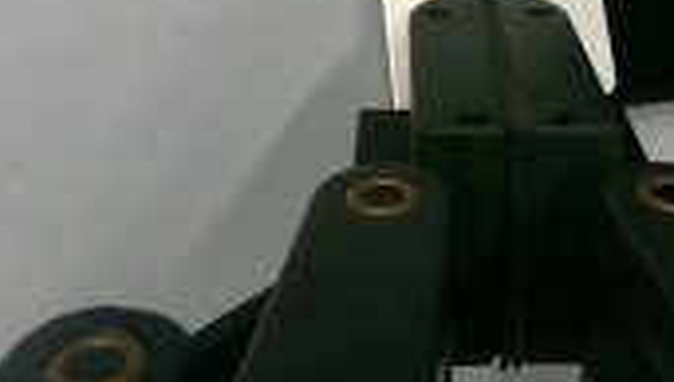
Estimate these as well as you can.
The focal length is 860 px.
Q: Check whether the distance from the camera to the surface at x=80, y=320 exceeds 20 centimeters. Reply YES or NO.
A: NO
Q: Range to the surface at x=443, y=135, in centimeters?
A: 8.2 centimeters or so.
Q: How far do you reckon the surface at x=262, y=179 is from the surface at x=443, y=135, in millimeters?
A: Close to 38 millimeters.
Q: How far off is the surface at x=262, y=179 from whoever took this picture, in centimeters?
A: 11.5 centimeters.
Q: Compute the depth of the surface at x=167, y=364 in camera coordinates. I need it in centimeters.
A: Looks like 6.4 centimeters.
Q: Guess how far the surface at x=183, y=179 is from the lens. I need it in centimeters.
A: About 11.6 centimeters from the camera.
